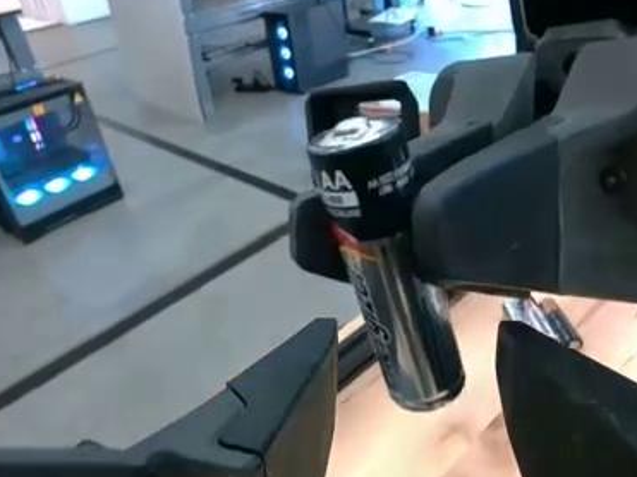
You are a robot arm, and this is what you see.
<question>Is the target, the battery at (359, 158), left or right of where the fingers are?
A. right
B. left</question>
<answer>B.</answer>
